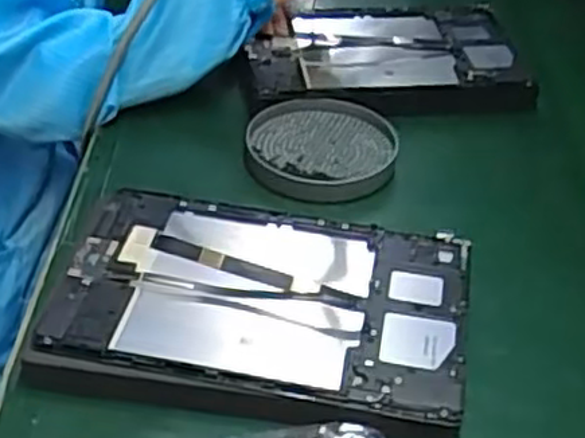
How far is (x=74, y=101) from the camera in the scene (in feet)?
2.275

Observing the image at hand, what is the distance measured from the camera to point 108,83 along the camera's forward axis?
27.39 inches

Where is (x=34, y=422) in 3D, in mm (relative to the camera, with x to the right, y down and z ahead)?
(-142, 112, 475)

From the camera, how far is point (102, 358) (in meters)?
0.484

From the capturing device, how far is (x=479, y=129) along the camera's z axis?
735 millimetres

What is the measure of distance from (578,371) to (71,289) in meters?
0.311

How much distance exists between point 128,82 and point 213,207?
0.169 metres

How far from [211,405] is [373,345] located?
0.320 ft

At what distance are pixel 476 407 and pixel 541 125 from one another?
1.051 ft

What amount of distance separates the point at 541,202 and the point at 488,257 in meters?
0.084

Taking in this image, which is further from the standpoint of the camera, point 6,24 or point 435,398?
point 6,24

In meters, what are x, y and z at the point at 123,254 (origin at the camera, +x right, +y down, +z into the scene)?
(-0.106, 0.022, 0.547)

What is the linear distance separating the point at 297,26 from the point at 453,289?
364 mm

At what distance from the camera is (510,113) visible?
0.745 meters

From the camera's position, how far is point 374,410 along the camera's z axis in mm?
468

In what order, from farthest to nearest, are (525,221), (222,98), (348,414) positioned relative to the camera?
(222,98) > (525,221) > (348,414)

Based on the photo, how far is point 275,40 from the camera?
0.780m

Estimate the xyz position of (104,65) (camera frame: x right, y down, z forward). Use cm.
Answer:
(-14.9, -12.1, 69.2)

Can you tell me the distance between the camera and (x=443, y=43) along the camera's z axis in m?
0.788

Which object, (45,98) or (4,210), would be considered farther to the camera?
(4,210)

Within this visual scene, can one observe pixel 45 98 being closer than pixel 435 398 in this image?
No

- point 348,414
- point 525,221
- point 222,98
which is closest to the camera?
point 348,414

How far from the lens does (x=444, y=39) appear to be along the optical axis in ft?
2.597
